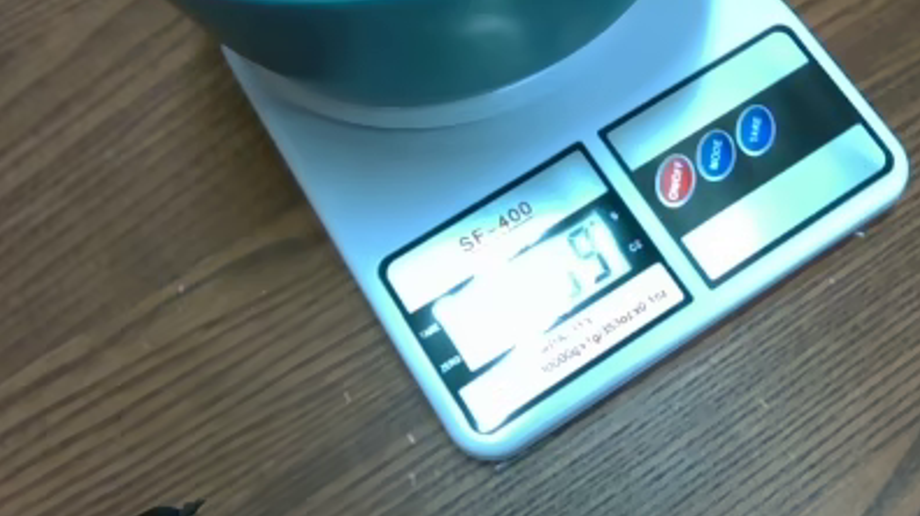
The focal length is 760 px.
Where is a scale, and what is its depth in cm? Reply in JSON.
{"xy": [570, 212], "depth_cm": 21.0}
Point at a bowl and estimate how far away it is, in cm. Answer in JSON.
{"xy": [440, 40], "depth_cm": 15.0}
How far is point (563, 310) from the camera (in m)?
0.20
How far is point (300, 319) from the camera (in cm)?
22.4
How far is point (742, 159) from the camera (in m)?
0.21
